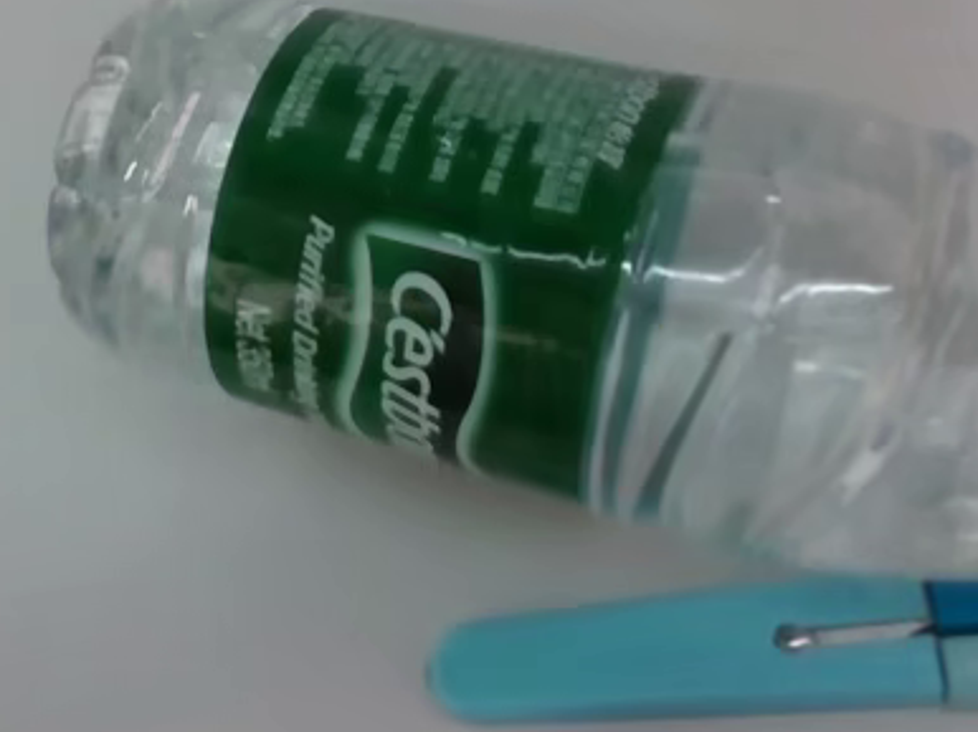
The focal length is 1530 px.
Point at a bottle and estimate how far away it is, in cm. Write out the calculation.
Position in the image: (751, 317)
Opposite edges: (536, 485), (612, 64)
Size in pixels = sqrt((612 - 536)^2 + (485 - 64)^2) = 428 px
Physical size: about 5.6 cm
Distance = focal length * physical size / size in pixels = 1530 * 5.6 / 428 = 20.0 cm
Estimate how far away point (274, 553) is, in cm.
24.1
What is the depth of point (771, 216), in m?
0.185
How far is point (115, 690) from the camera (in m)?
0.240
